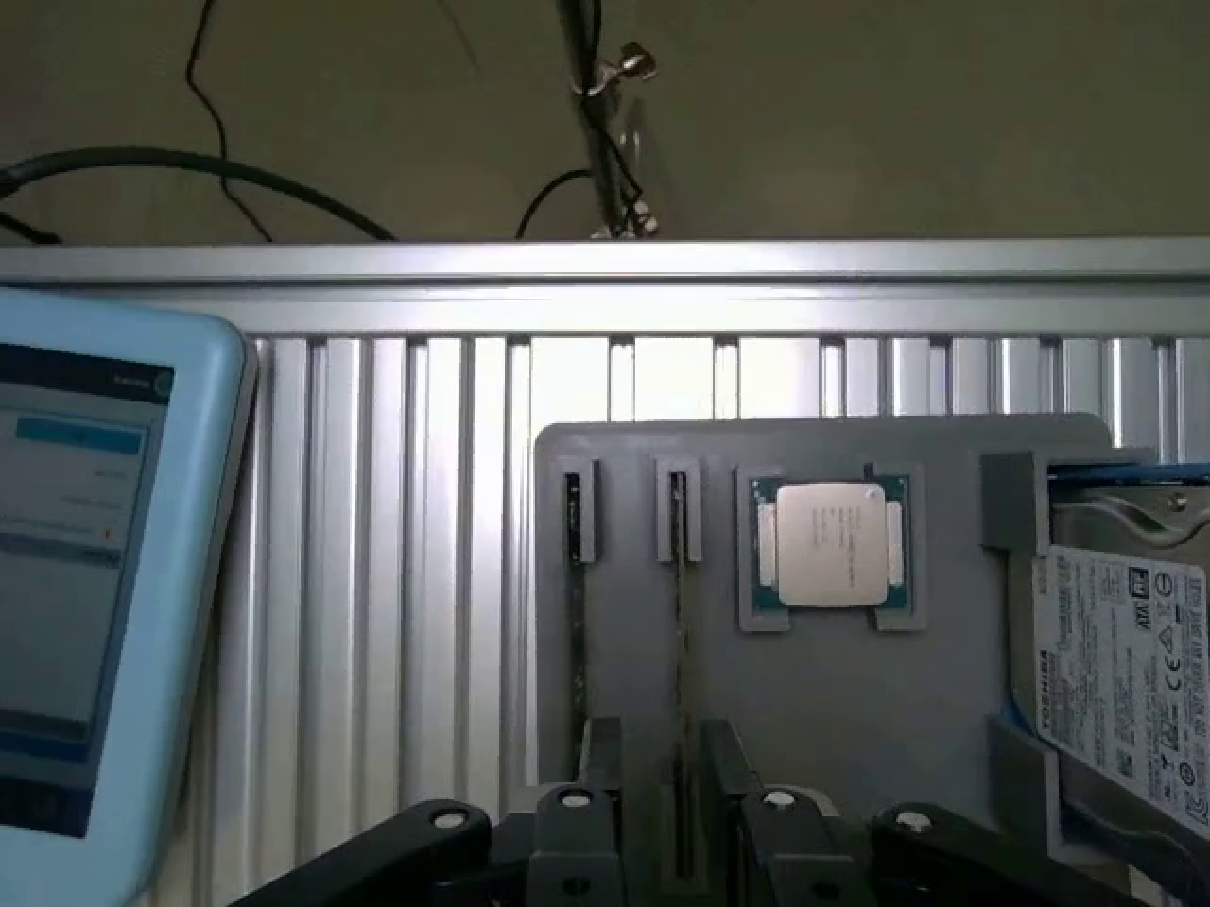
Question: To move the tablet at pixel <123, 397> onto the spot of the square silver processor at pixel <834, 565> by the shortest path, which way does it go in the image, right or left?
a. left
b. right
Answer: b

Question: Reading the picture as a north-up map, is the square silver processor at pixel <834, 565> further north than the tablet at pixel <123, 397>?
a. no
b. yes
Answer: a

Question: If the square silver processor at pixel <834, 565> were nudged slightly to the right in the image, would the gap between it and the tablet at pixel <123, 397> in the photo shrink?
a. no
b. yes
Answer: a

